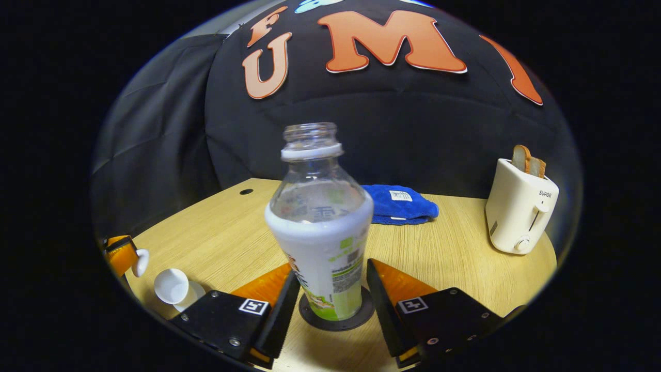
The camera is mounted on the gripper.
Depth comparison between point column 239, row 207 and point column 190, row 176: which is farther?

Point column 190, row 176.

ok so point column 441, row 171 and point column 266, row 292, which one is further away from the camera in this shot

Point column 441, row 171.

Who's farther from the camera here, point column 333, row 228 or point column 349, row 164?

Point column 349, row 164.

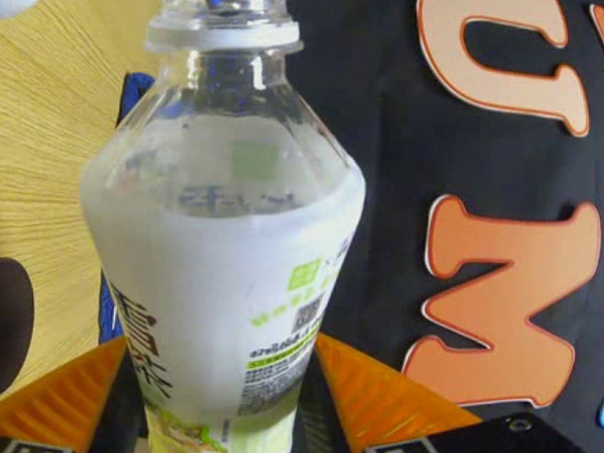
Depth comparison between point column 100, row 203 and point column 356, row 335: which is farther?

Point column 356, row 335.

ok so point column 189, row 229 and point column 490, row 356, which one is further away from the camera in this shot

Point column 490, row 356.

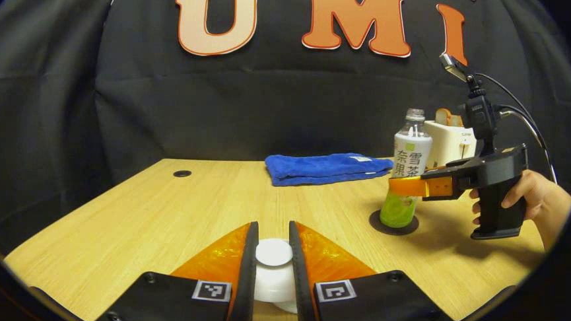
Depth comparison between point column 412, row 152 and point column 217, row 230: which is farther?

Point column 217, row 230.

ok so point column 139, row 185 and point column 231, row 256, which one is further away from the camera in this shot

Point column 139, row 185.

